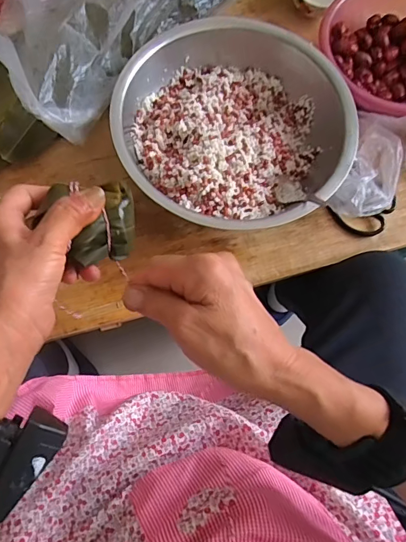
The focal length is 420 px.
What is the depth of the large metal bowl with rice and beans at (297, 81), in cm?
58.4
